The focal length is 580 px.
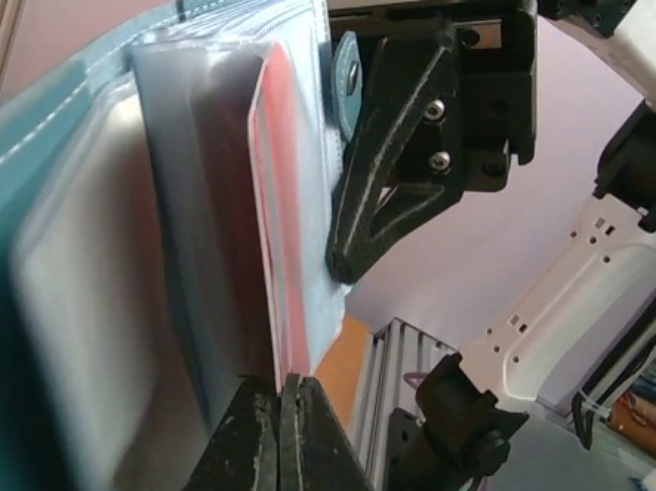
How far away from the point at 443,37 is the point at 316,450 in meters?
0.147

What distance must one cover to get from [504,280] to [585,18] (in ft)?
1.965

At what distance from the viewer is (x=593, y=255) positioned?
478 mm

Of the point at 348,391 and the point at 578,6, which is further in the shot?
the point at 348,391

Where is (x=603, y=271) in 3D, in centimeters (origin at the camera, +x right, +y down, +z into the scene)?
(21.4, 1.9, 47.4)

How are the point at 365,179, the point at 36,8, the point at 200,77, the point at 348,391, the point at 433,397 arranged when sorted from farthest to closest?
the point at 36,8 > the point at 348,391 > the point at 433,397 > the point at 365,179 > the point at 200,77

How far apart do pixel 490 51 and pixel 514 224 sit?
642 mm

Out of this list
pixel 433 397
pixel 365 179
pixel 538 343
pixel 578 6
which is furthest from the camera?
pixel 433 397

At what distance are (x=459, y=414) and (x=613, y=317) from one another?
0.413 m

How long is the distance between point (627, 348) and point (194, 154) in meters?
0.872

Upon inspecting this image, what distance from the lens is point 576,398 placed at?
0.875 meters

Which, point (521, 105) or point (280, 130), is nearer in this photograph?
point (280, 130)

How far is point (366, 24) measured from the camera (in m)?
0.196

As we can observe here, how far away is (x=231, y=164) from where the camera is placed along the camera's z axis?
0.089 metres

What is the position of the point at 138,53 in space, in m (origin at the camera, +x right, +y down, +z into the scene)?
(-0.029, -0.030, 0.085)

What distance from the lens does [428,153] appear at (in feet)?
0.660

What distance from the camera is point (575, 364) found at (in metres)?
0.870

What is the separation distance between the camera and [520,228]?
811 millimetres

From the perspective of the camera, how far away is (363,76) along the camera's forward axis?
192 millimetres

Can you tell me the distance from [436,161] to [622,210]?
1.064 feet

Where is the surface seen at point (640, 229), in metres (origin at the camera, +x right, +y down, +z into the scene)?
(0.233, -0.013, 0.455)

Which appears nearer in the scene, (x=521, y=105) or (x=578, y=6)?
(x=521, y=105)

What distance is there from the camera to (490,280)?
0.848 m
